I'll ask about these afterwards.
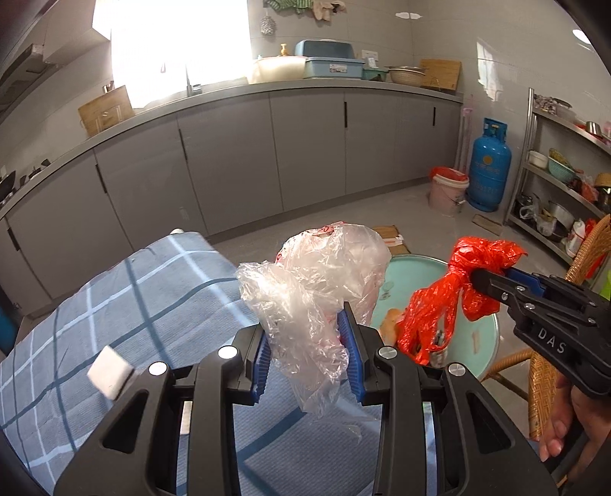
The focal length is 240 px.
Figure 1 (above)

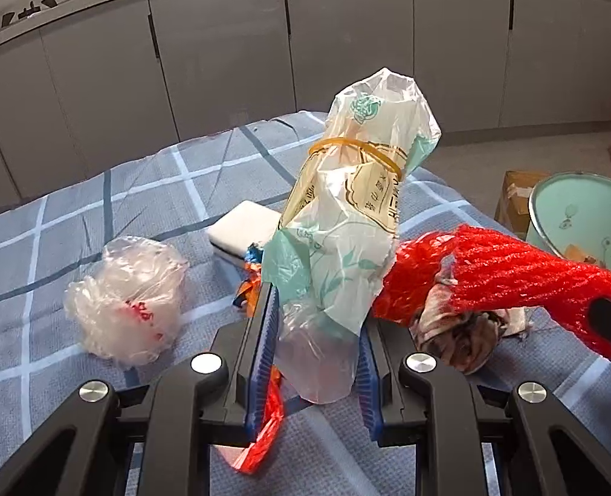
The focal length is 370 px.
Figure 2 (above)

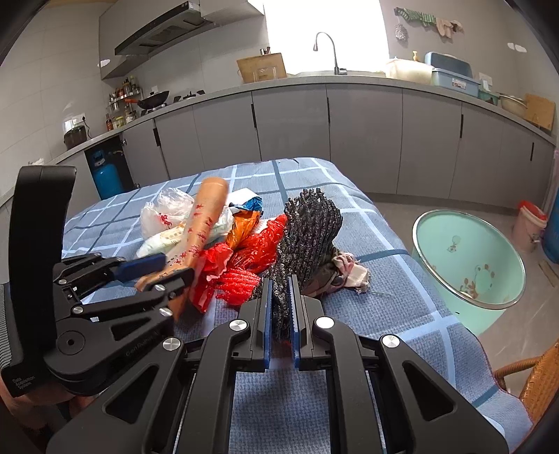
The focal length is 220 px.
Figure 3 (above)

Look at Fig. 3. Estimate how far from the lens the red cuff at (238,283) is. 19.4 centimeters
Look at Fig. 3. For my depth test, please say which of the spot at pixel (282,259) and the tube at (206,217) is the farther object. the tube at (206,217)
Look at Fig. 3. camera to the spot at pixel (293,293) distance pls 10.2 centimeters
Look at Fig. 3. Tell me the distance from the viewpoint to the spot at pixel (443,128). 85.3 centimeters
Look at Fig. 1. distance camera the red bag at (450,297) 14.4 centimeters
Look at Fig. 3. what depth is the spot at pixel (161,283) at 13.9 centimeters
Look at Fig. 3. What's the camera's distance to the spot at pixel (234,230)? 25.8 centimeters
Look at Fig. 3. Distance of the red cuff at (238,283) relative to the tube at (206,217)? 7.2 centimeters
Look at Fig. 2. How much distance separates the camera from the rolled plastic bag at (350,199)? 11.7 centimeters
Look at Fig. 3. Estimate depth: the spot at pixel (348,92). 93.0 centimeters
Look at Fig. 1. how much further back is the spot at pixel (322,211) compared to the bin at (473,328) 114.6 centimeters
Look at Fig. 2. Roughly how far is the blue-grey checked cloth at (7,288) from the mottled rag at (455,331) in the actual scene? 42.4 centimeters
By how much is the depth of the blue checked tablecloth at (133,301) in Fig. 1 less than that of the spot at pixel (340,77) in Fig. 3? 59.9 centimeters
